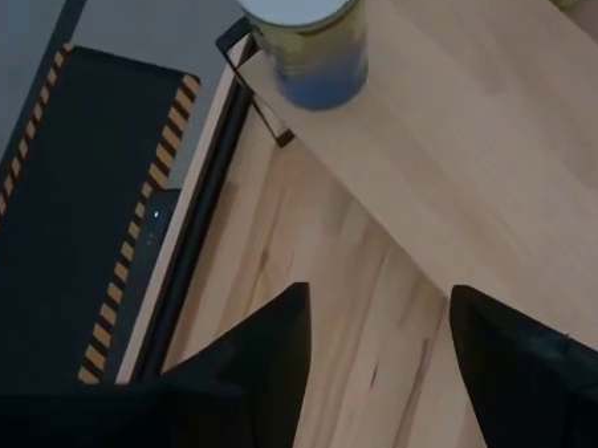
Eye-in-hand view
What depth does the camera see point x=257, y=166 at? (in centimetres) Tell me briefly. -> Looking through the camera, point x=257, y=166 is about 45.5 centimetres away.
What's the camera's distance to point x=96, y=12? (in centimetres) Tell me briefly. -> In camera coordinates, point x=96, y=12 has a depth of 154.9 centimetres.
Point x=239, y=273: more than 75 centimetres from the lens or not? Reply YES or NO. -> NO
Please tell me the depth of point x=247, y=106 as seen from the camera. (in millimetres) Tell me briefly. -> Along the camera's viewing axis, point x=247, y=106 is 461 millimetres out.
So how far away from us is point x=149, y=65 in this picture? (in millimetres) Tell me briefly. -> The distance from the camera to point x=149, y=65 is 1460 millimetres.
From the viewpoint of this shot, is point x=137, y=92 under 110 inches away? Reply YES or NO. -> YES
